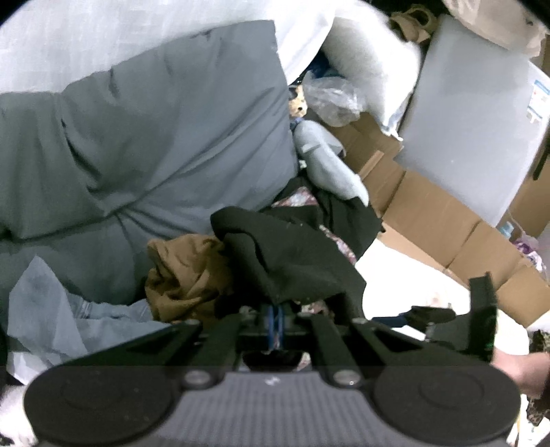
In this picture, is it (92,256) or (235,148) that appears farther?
(235,148)

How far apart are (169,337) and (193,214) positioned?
375mm

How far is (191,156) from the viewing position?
14.94 inches

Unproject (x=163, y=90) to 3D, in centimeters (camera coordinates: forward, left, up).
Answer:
(30.8, 16.4, 23.1)

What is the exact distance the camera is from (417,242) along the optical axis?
0.747 m

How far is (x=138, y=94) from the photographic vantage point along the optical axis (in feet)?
0.916

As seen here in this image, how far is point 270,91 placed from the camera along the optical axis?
449 mm

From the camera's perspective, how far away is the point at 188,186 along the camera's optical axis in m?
0.408

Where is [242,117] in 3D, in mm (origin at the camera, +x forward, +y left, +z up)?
(423, 54, 229)

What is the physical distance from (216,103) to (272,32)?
9.98 inches

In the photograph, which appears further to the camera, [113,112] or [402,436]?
[113,112]

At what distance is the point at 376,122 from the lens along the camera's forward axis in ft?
2.095

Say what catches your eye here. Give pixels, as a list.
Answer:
- black garment (292, 254)

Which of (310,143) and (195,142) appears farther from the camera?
(310,143)

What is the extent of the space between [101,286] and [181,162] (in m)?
0.229

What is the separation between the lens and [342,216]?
0.580 meters

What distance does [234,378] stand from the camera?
63mm

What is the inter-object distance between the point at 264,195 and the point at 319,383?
0.505 metres
